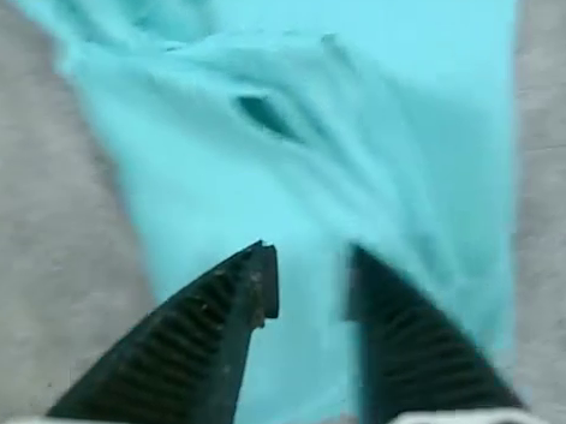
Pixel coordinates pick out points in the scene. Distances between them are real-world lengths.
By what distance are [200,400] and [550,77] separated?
0.146 meters

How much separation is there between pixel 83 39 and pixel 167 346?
0.309ft

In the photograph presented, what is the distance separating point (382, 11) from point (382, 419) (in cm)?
11.6

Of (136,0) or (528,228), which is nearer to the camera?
(136,0)

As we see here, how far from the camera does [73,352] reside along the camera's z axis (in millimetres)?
212

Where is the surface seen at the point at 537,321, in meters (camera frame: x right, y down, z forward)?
(0.103, 0.044, 0.219)

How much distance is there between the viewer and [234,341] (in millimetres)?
105

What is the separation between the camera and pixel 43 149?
0.172 metres

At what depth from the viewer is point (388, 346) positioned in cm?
9.8

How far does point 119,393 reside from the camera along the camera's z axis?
0.088m

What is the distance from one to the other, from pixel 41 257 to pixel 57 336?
0.114ft

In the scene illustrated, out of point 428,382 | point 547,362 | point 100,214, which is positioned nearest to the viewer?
point 428,382

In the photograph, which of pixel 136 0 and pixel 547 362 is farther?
pixel 547 362

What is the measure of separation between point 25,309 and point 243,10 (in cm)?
13.0

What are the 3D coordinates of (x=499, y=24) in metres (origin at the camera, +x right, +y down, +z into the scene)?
(0.065, -0.056, 0.160)

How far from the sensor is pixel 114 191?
17.9cm

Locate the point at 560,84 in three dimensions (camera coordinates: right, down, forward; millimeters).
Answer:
(89, -41, 170)

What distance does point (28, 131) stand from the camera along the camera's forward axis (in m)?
0.169

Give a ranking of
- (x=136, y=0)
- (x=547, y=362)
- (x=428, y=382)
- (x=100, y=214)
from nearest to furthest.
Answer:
(x=428, y=382)
(x=136, y=0)
(x=100, y=214)
(x=547, y=362)

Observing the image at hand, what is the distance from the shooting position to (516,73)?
167 mm

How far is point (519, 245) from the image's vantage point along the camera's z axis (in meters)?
0.201
